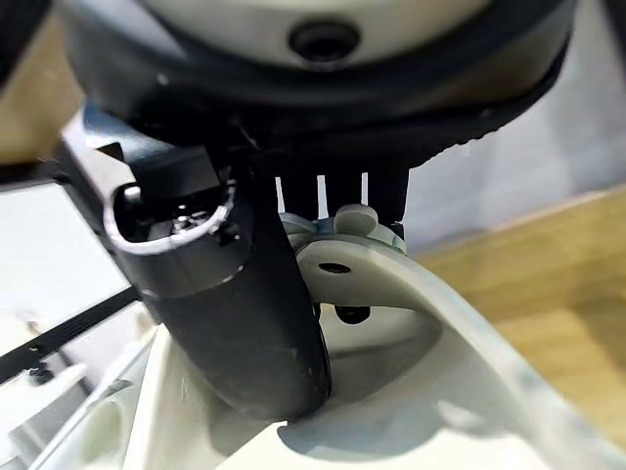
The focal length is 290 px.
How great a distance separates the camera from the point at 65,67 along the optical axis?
0.700 ft

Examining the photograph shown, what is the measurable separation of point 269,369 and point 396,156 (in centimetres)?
6.1

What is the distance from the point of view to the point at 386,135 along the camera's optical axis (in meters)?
0.063

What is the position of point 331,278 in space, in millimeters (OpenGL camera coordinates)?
(7, -12, -102)

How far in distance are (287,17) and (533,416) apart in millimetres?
88

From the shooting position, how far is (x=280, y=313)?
0.214 ft

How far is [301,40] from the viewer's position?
0.155 feet

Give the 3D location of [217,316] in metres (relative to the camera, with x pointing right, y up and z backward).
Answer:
(-0.019, -0.014, -0.060)

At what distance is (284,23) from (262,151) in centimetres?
2.5

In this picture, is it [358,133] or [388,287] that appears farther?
[388,287]

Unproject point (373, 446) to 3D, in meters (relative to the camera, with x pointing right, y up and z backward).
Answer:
(0.017, -0.056, -0.082)

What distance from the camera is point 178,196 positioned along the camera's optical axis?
0.187ft

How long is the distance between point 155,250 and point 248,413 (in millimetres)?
54

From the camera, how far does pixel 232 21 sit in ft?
0.149

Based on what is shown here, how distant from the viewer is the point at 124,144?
57 millimetres

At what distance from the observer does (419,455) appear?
0.076 m

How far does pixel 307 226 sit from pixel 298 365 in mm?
53

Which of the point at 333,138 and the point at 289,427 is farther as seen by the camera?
the point at 289,427

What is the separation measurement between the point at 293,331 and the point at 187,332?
0.075ft

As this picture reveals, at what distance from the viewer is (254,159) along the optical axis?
0.212 ft

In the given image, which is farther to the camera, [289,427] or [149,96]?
[289,427]
